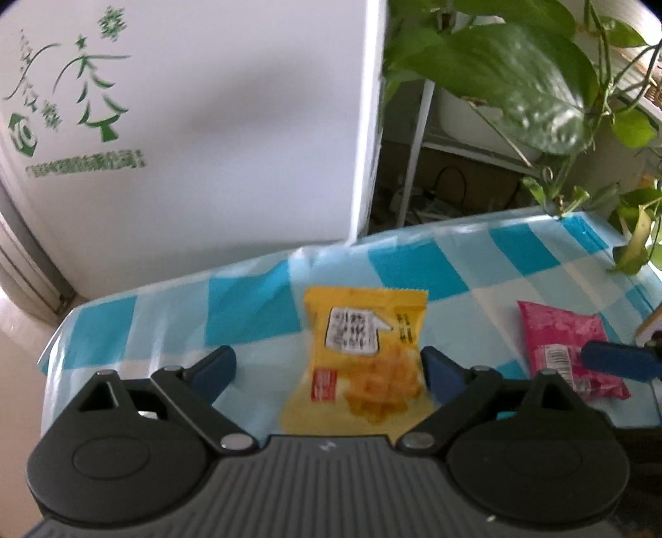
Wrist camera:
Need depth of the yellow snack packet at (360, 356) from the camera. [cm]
13.1 cm.
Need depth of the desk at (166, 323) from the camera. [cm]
16.7 cm.
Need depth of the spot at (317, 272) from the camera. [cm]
19.5 cm.
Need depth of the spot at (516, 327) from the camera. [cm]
16.6 cm.
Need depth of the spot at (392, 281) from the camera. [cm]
19.4 cm.
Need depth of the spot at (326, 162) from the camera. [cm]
16.8 cm.
